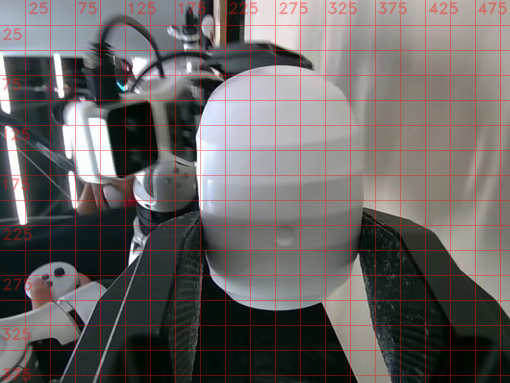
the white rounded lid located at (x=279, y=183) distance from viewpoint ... 8.3 cm
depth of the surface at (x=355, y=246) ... 9.4 cm
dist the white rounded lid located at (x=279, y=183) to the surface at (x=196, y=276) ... 2.8 cm
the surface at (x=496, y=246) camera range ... 12.7 cm
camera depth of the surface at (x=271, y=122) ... 8.5 cm
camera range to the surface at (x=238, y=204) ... 8.5 cm
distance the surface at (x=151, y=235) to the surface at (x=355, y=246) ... 5.0 cm
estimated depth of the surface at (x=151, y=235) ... 8.0 cm
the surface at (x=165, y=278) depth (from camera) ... 6.5 cm
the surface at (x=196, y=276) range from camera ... 8.4 cm
